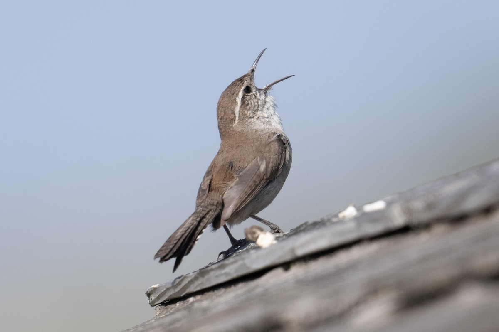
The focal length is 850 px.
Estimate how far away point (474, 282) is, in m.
0.219
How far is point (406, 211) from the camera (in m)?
0.240
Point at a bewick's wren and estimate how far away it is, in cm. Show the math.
Position in the image: (238, 165)
Endpoints: (174, 270), (263, 50)
Size in pixels = √((263 − 174)² + (270 − 50)²) = 237 px
Actual size ≈ 12.3 cm
Distance = focal length × actual size / size in pixels = 850 × 12.3 / 237 = 44.1 cm
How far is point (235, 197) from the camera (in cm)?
41.7
